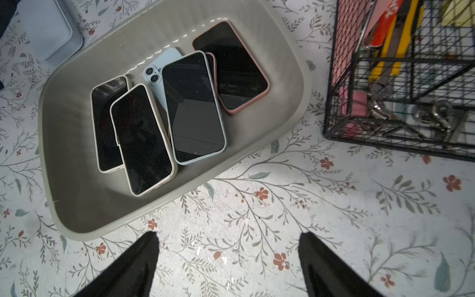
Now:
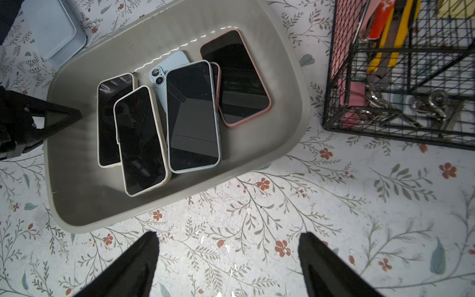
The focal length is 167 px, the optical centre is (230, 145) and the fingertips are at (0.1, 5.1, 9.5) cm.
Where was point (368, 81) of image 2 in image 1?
[371, 90]
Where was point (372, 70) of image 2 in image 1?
[374, 79]
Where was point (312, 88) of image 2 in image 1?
[312, 95]
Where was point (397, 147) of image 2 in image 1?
[399, 158]
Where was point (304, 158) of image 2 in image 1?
[304, 167]
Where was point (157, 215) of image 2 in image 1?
[152, 225]
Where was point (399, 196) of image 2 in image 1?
[402, 209]
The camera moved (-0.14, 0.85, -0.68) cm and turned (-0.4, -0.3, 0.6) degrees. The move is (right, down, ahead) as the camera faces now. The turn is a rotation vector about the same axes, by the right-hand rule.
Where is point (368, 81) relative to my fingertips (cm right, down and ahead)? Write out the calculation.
Match in image 1: (371, 90)
Lens distortion: small
With the camera's turn undone = (371, 90) rotated by (0.4, 0.3, -0.6) degrees = (372, 87)
Shift in y = 87 - 81 = 6 px, too small to triangulate
Estimated depth ≈ 21.7 cm
Right of the camera ≈ 18.2 cm
Down from the camera ≈ -7.8 cm
Offset = (right, down, depth) - fingertips = (18.2, -7.8, 21.7) - (0.1, 5.1, 9.5) = (18.1, -12.9, 12.2) cm
If I closed now, would that point be between the fingertips? no
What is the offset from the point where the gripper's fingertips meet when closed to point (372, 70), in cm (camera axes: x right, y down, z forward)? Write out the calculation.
Match in image 1: (374, 79)
Lens distortion: small
With the camera's turn undone = (374, 79) rotated by (0.4, 0.3, -0.6) degrees = (375, 76)
Shift in y = 76 - 70 = 6 px, too small to triangulate
Estimated depth ≈ 21.9 cm
Right of the camera ≈ 18.8 cm
Down from the camera ≈ -9.2 cm
Offset = (right, down, depth) - fingertips = (18.8, -9.2, 21.9) - (0.1, 5.1, 9.5) = (18.7, -14.3, 12.4) cm
If I closed now, would that point be between the fingertips? no
